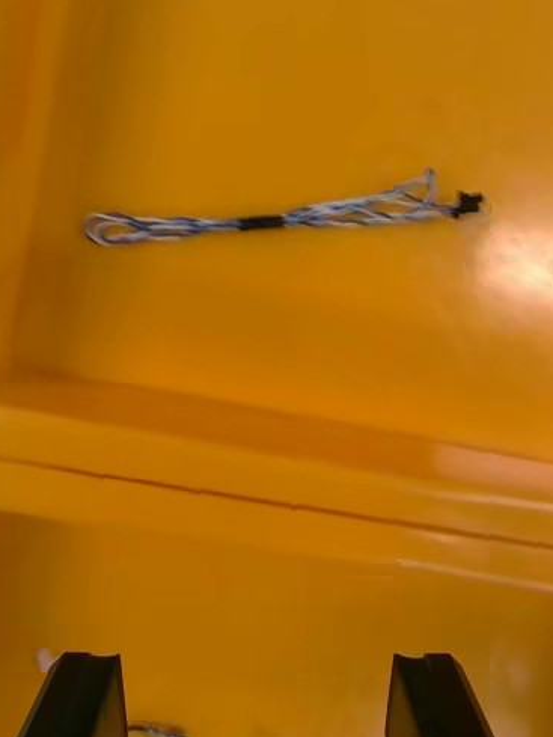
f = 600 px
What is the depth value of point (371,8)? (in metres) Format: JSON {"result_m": 0.241}
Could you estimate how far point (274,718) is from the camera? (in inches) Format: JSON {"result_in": 10.1}
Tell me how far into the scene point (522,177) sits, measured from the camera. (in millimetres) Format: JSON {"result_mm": 253}
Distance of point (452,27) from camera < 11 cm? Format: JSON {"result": false}
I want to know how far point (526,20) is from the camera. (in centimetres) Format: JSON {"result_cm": 24.9}
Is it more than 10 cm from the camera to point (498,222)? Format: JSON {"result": true}
